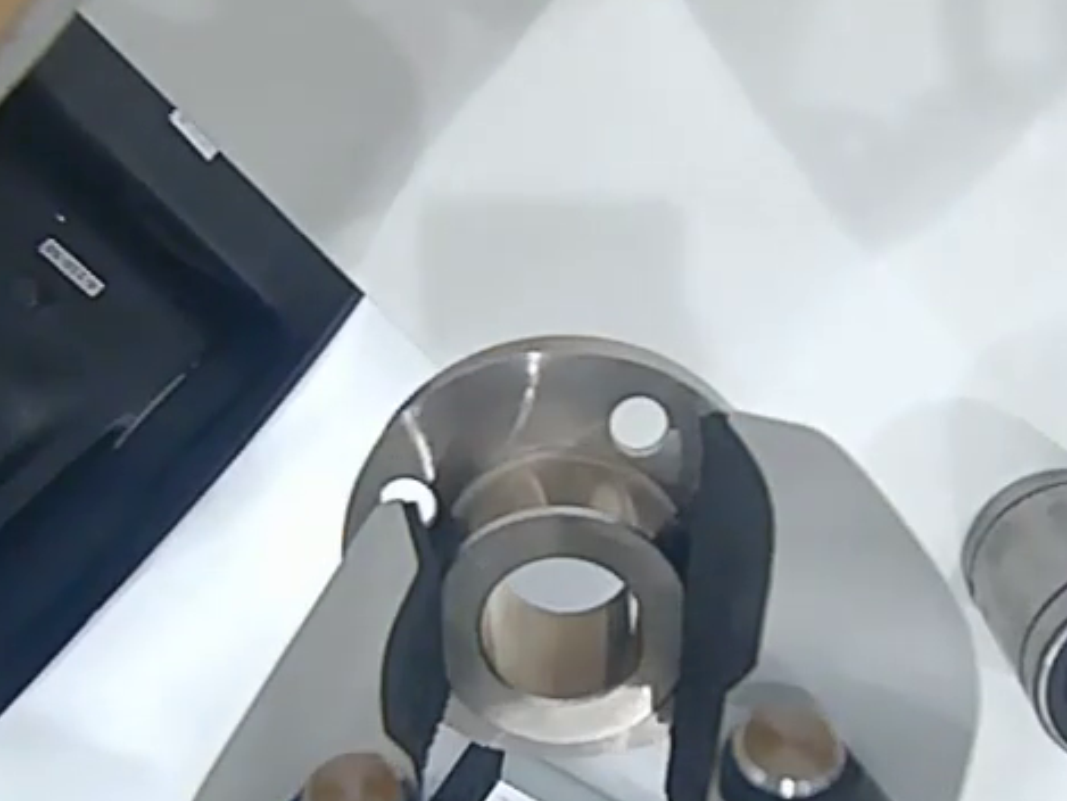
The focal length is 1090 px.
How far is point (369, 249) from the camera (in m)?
0.293
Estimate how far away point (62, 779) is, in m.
0.649
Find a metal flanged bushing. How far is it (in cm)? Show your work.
Location: (547, 465)
Edges: (493, 742), (547, 341)
Size in pixels = √((547 - 493)² + (742 - 341)²) = 405 px
True size ≈ 4.9 cm
Depth = focal length · true size / size in pixels = 1090 · 4.9 / 405 = 13.2 cm
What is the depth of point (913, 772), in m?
0.094
